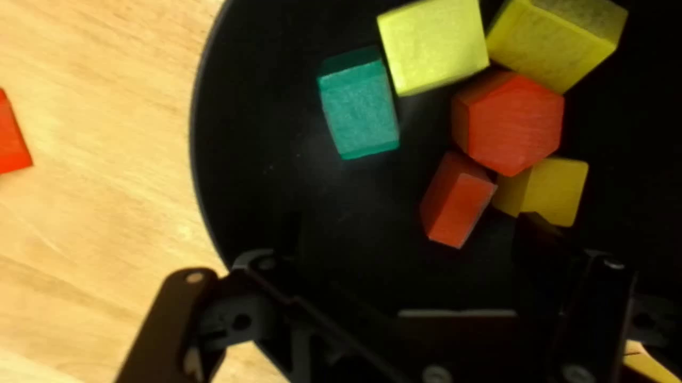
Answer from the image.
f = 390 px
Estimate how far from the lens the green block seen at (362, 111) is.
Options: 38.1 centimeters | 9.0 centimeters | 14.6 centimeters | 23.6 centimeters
14.6 centimeters
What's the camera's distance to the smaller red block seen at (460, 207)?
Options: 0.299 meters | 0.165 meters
0.165 meters
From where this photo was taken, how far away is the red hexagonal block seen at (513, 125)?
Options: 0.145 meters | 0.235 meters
0.145 meters
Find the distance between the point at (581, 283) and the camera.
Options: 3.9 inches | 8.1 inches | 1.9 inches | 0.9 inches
3.9 inches
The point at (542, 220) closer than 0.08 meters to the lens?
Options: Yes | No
No
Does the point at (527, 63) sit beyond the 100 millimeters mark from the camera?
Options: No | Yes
Yes
